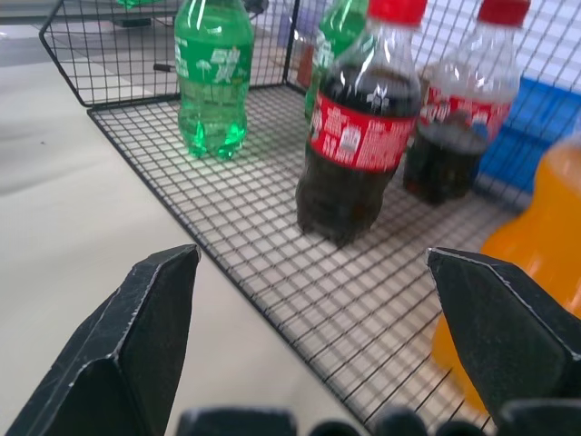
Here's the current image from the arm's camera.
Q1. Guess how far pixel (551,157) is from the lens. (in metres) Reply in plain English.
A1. The z-distance from the camera to pixel (551,157) is 0.151 metres.

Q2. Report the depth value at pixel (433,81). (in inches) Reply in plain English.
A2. The depth of pixel (433,81) is 11.6 inches.

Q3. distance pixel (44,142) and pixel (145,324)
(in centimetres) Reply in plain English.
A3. The distance separating pixel (44,142) and pixel (145,324) is roughly 34.2 centimetres.

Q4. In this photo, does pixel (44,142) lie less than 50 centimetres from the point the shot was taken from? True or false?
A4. True.

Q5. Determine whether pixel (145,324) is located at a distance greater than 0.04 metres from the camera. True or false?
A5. True.

